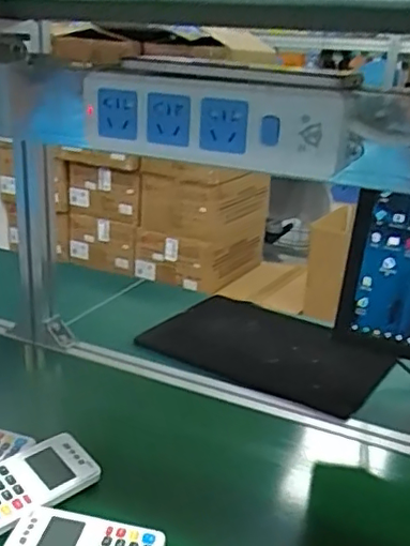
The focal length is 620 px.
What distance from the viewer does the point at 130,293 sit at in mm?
1235

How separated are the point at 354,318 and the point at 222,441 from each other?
0.770 feet

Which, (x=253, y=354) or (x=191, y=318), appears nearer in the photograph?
(x=253, y=354)

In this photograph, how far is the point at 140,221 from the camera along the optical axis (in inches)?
97.33

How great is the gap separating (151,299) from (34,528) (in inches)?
26.71

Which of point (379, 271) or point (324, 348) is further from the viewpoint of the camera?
point (324, 348)

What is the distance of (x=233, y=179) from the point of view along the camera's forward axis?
2.275m

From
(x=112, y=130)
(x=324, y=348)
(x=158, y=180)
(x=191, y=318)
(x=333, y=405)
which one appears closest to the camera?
(x=112, y=130)

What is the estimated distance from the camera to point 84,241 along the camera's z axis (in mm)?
2498

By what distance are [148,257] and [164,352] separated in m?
1.421

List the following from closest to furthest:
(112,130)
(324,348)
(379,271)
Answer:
(112,130), (379,271), (324,348)

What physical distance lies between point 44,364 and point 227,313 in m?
0.354

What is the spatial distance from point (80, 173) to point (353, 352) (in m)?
1.641

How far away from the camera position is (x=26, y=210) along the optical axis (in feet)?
2.973

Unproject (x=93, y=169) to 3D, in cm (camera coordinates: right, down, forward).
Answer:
(-41.9, -38.8, 236.1)

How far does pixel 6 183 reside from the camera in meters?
2.536

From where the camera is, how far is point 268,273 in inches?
106.31

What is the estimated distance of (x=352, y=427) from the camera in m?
0.821

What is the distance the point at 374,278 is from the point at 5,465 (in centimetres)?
49.1

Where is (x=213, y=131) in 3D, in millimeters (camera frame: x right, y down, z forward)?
(6, -97, 437)

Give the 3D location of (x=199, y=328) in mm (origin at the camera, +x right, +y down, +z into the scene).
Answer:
(-9, 96, 1084)

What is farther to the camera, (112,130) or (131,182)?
(131,182)

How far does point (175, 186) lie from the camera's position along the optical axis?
2.250 m
